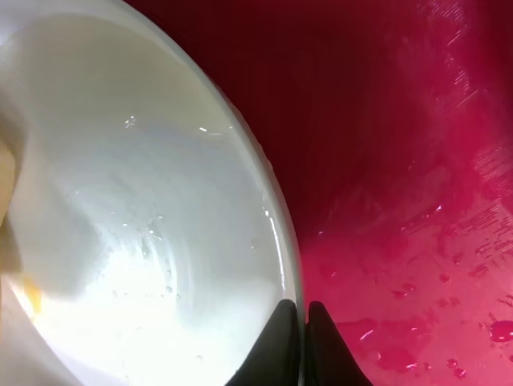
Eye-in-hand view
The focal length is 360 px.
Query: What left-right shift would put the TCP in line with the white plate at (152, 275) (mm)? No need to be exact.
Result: left 55 millimeters
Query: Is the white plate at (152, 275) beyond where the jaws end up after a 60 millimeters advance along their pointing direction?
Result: no
